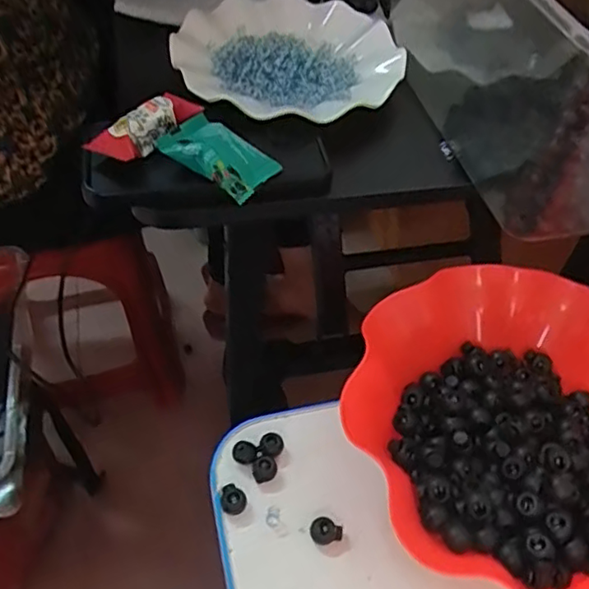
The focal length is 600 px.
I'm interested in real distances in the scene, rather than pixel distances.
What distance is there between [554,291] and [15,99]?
1.932ft

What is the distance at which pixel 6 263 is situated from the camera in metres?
0.791

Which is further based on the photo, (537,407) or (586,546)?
(537,407)

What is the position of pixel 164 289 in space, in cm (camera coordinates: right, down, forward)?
(-28.9, -1.0, 133.0)

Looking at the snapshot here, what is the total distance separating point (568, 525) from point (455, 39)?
395 millimetres

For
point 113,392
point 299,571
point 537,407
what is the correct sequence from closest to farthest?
point 299,571
point 537,407
point 113,392

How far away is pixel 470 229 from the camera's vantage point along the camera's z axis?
0.604m

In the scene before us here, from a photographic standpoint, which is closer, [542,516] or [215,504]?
[542,516]

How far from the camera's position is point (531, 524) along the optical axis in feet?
1.072

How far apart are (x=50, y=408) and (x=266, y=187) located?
0.781 m

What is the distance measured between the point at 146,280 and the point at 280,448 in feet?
3.083

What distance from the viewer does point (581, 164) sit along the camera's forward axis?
405mm

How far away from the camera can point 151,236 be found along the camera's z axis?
1166 mm

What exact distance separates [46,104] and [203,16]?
0.933 feet

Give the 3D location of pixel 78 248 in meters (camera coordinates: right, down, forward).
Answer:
(-0.293, -0.062, 0.816)

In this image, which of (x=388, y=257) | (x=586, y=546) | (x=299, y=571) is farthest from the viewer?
(x=388, y=257)

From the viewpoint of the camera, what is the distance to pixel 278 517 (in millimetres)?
365

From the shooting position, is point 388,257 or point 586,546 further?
point 388,257

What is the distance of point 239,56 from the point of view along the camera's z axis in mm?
480

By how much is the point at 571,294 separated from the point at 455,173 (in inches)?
4.65

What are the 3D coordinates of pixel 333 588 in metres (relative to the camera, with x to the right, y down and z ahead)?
(0.023, 0.170, 0.347)

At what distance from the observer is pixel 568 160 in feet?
1.339

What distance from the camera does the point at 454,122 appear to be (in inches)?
18.24
